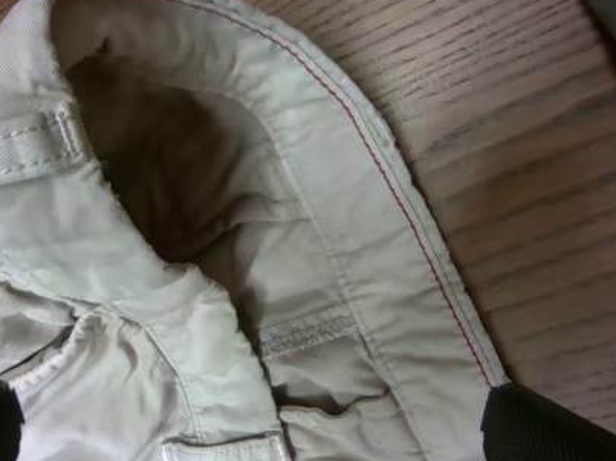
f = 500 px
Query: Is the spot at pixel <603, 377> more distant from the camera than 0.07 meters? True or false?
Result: True
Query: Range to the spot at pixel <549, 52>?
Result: Approximately 0.159 meters
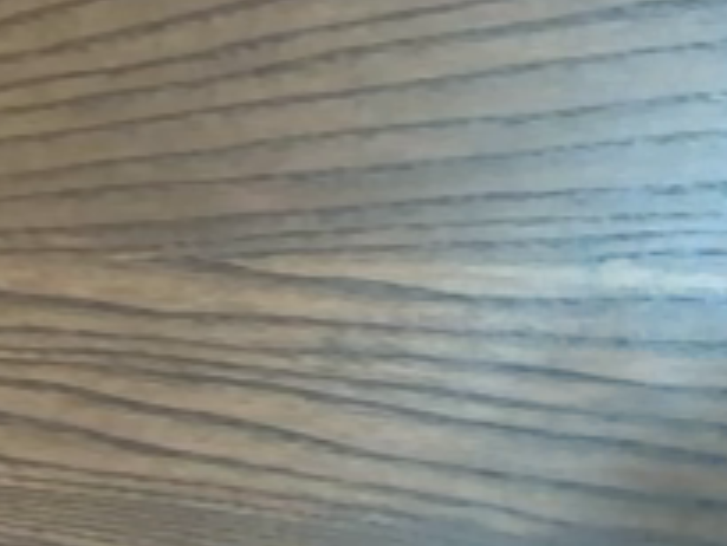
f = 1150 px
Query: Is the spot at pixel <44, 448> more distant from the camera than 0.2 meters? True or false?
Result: True
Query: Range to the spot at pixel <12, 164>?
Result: Approximately 0.291 meters
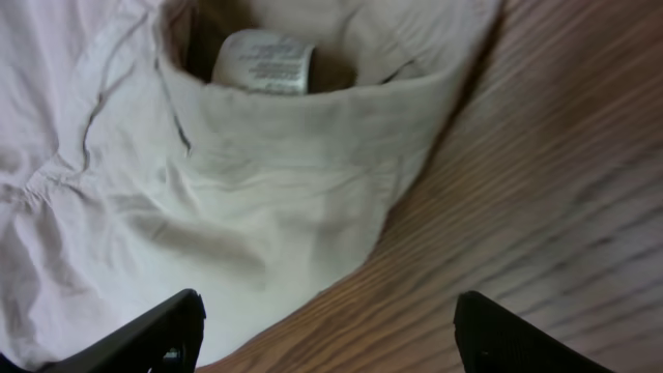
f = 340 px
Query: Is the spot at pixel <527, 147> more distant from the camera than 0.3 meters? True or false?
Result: False
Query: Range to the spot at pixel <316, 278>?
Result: Approximately 0.167 meters
